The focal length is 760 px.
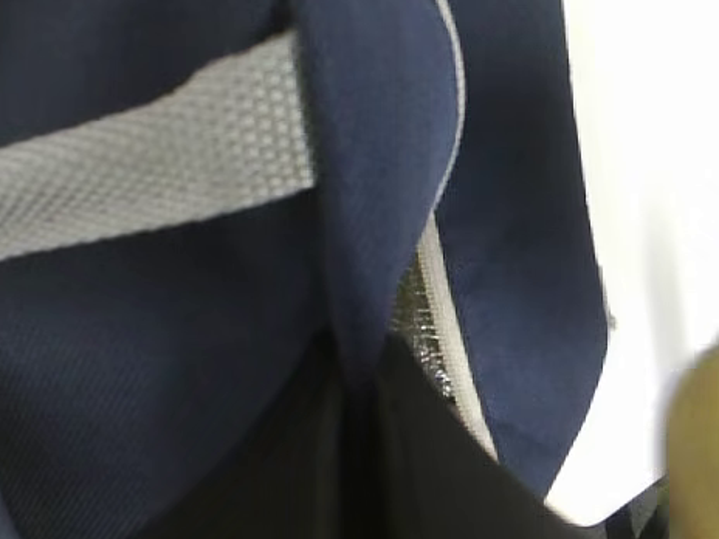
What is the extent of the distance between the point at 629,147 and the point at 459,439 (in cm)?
43.4

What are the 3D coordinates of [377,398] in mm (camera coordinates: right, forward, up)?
(2, 98, -16)

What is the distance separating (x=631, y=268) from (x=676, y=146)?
0.295 ft

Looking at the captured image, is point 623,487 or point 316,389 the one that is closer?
point 316,389

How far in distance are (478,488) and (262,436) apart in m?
0.025

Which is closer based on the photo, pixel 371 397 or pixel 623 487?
pixel 371 397

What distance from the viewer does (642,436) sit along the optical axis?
54.0 cm

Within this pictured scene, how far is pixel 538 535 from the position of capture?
0.068 meters

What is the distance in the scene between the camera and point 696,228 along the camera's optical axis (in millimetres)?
542

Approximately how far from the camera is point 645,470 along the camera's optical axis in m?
0.547

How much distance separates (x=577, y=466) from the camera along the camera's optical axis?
1.639ft

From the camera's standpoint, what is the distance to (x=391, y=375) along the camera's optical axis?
0.338ft

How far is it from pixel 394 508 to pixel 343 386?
26mm

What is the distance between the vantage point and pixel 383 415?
9.3 centimetres

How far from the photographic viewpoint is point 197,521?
6.9 centimetres

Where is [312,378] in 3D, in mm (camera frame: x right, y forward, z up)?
(-6, 101, -14)

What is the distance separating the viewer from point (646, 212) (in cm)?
50.5

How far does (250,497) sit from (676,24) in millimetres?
509

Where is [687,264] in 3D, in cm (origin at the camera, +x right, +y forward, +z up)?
(22.9, 54.0, 0.4)

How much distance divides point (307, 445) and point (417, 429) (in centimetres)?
1.3
